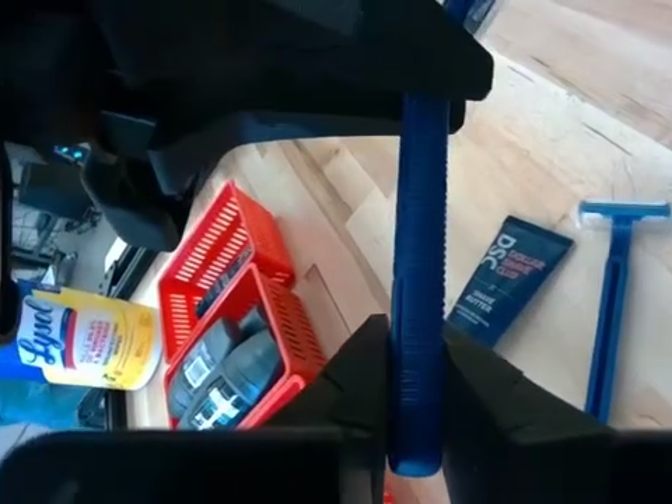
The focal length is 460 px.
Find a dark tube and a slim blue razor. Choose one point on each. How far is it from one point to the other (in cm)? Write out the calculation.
Dark tube: at (508, 280), depth ~ 25.4 cm
Slim blue razor: at (420, 252), depth ~ 9.3 cm
Difference across the image ~ 7.1 cm
Depth difference = 25.4 - 9.3 = 16.1 cm
Distance = sqrt(difference across the image**2 + depth difference**2) = sqrt(7.1**2 + 16.1**2) = 17.6 cm
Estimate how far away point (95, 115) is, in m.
0.098
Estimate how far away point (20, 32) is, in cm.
7.7
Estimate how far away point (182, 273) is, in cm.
49.2
